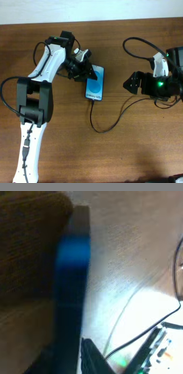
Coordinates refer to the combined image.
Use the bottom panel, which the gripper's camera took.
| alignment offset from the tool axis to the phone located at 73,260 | 0.1 cm to the right, 5.7 cm up |
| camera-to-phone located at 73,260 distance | 5.0 cm |
